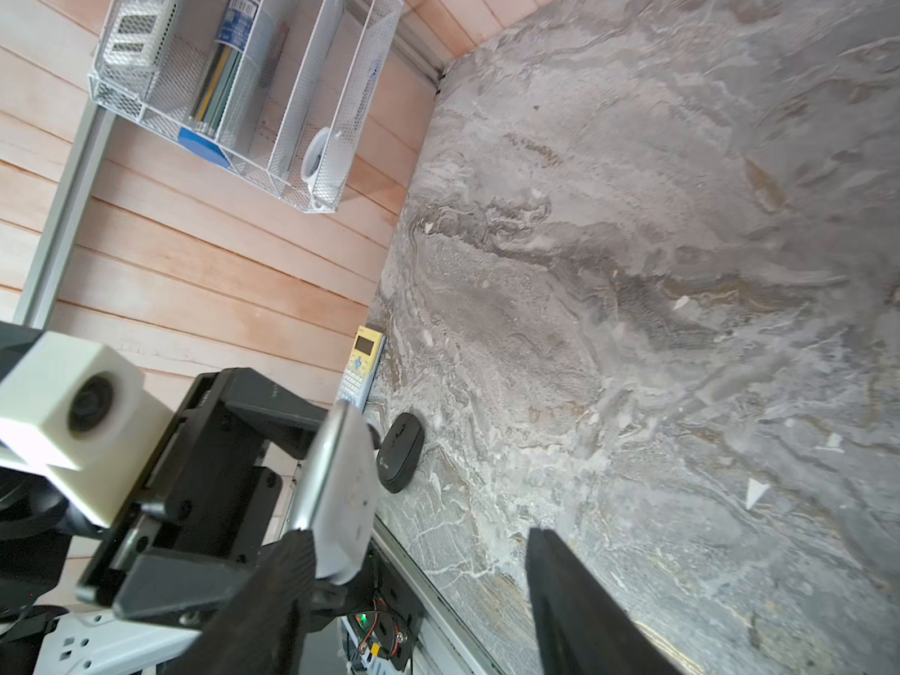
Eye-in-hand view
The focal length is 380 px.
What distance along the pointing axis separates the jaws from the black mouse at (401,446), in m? About 0.311 metres
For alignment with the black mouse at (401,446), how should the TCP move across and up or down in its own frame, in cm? Left: 3.1 centimetres; down: 25.0 centimetres
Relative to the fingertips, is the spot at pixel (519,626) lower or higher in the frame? Lower
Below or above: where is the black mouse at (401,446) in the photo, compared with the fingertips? Above
